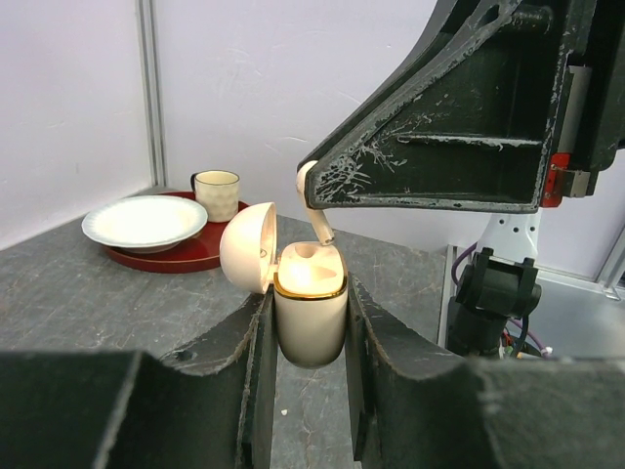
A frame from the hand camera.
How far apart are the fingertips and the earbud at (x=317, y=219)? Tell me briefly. From the fingertips, the distance to the earbud at (x=317, y=219) comes to 0.028m.
